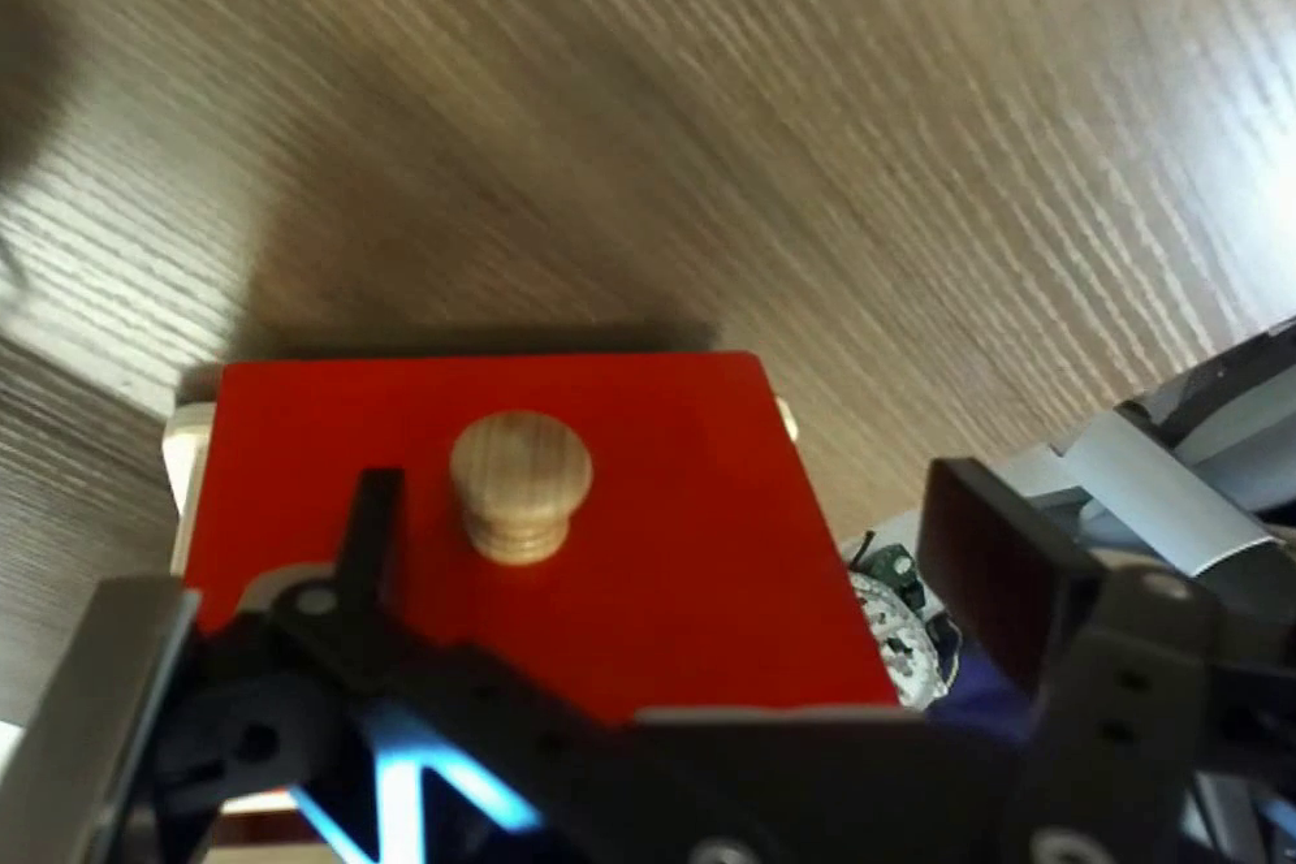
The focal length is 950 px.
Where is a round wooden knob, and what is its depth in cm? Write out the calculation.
Pixel: (521, 480)
Endpoints: (521, 410), (521, 566)
Span in pixels = 566 − 410 = 156 px
Physical span ≈ 2.7 cm
Depth = focal length × physical span / span in pixels = 950 × 2.7 / 156 = 16.4 cm
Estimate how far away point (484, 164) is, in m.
0.188
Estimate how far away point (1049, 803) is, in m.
0.074
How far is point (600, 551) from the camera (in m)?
0.170
